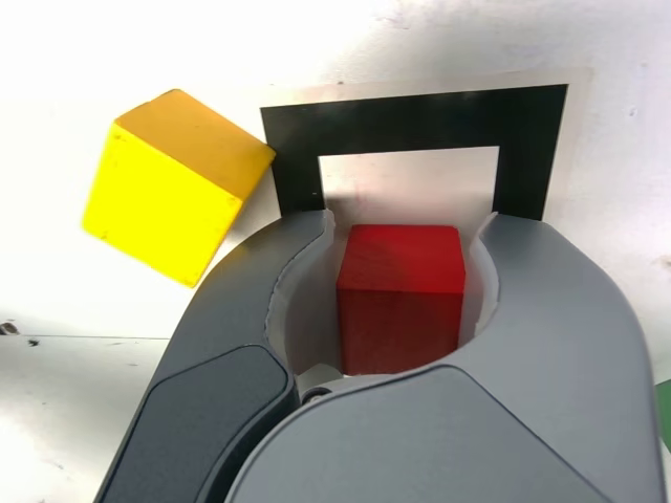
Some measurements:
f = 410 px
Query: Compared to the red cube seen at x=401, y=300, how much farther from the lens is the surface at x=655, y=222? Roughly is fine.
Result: Depth difference is 24 mm.
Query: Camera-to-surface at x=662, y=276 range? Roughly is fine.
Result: The depth is 155 mm.
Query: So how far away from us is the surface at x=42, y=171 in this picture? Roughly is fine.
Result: 163 mm.
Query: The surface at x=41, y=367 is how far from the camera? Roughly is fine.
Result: It's roughly 238 mm from the lens.
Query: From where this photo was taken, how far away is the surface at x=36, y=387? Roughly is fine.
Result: About 250 mm.
